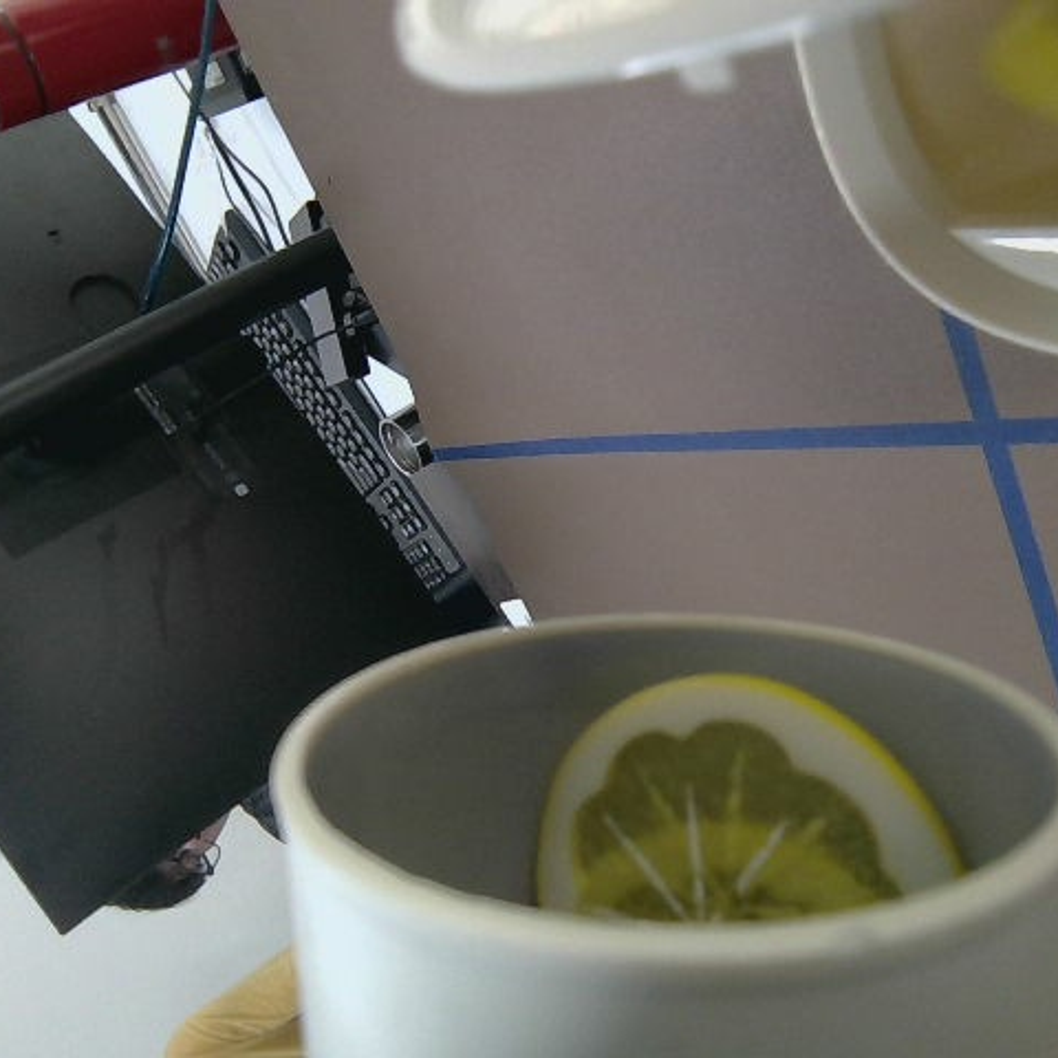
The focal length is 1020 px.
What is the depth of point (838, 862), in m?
0.129
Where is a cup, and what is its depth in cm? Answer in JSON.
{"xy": [413, 772], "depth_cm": 13.7}
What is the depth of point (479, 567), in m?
0.836
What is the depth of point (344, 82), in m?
0.533
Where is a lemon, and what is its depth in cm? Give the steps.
Location: (721, 799)
Edges: (549, 796), (924, 796)
Span in the image = 924 - 549 = 375 px
Real span ≈ 5.1 cm
Depth = focal length * real span / span in the image = 1020 * 5.1 / 375 = 13.9 cm
